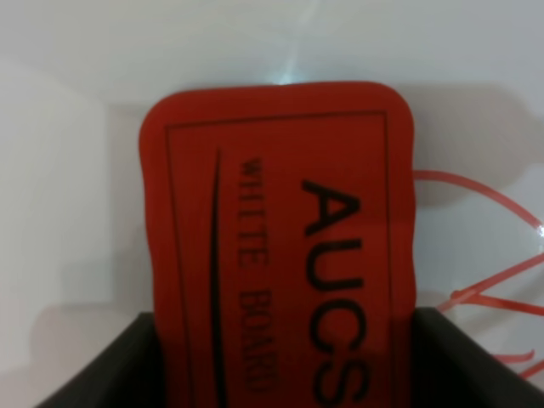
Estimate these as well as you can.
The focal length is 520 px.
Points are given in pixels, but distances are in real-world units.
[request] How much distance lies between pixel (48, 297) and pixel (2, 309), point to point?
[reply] 1.3 cm
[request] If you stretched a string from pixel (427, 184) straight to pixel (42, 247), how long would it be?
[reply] 10.5 cm
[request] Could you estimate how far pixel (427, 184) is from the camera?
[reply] 14.2 cm
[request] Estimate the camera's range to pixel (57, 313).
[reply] 14.2 cm
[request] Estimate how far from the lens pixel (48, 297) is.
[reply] 14.1 cm
